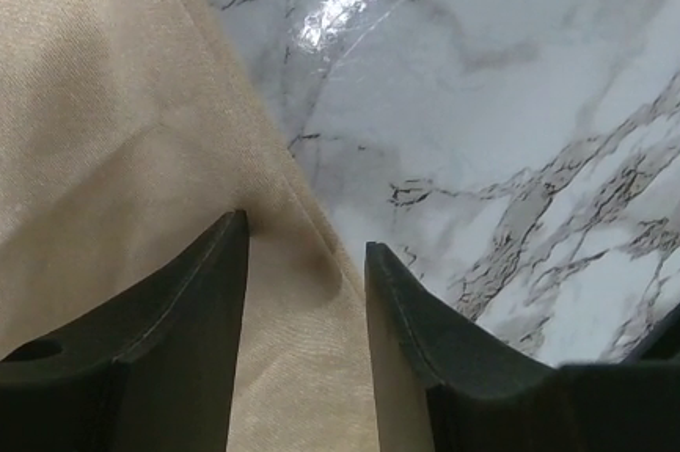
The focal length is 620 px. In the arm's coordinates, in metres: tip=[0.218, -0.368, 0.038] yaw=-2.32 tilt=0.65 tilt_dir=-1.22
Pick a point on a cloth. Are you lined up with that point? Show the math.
Cloth: pixel (43, 113)
Spot straight below the gripper: (283, 232)
Gap right in the image ≈ -0.055 m
Gap up in the image ≈ 0.037 m
Image right, in the arm's axes = (cos(yaw), sin(yaw)) = (cos(-2.32), sin(-2.32)) = (-0.681, -0.732)
Image up, in the arm's axes = (-sin(yaw), cos(yaw)) = (0.732, -0.681)
Move = gap right × image right + gap up × image up = -0.055 × (-0.681, -0.732) + 0.037 × (0.732, -0.681) = (0.065, 0.015) m
Goal = tip + move = (0.218, -0.368) + (0.065, 0.015) = (0.283, -0.353) m
Distance to move = √(0.065² + 0.015²) = 0.067 m
Lined up (within 0.02 m)? 0.067 ≥ 0.02, so no
